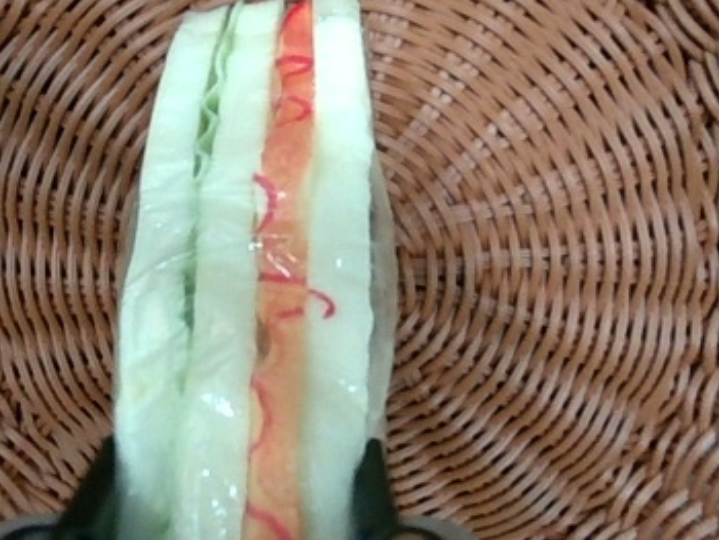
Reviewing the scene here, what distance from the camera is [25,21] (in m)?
0.21

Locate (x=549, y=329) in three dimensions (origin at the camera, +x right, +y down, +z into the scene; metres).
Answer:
(0.053, 0.016, 0.228)

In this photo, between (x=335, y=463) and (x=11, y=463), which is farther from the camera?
(x=11, y=463)

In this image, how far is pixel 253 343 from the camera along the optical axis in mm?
146

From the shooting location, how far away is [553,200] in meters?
0.22

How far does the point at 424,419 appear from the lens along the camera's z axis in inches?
9.40

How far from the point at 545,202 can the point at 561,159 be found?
0.49 inches

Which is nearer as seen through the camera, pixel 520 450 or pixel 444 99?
pixel 444 99

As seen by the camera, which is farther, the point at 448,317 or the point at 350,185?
the point at 448,317

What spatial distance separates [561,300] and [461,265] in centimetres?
2.9

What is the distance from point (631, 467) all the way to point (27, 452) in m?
0.18

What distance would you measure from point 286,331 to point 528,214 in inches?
3.94

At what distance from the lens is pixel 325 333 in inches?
5.84

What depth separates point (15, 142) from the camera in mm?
222

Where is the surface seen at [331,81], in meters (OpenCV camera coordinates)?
(-0.006, -0.041, 0.169)

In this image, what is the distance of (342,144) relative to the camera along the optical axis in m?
0.16

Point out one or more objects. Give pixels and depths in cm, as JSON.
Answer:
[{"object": "sandwich", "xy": [261, 317], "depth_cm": 14.8}, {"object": "basket", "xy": [629, 130], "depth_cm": 21.5}]

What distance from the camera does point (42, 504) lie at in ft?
0.80
